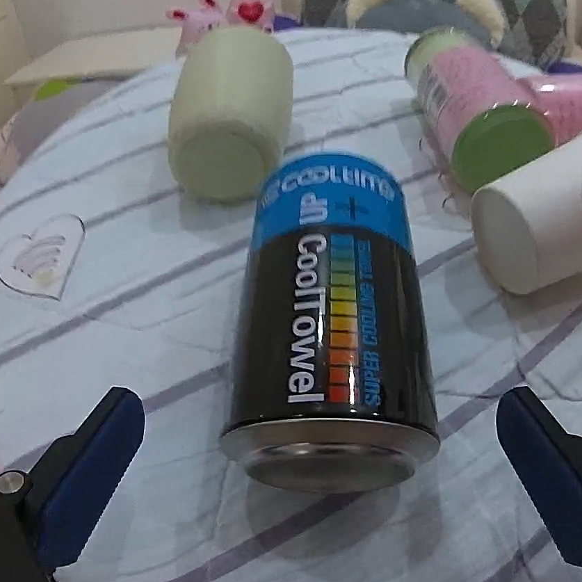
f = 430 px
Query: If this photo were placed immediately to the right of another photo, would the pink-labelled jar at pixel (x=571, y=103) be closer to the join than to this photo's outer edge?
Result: no
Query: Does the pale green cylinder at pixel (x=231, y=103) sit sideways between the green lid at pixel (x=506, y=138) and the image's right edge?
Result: no
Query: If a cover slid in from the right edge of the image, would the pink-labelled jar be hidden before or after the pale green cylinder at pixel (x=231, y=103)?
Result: before
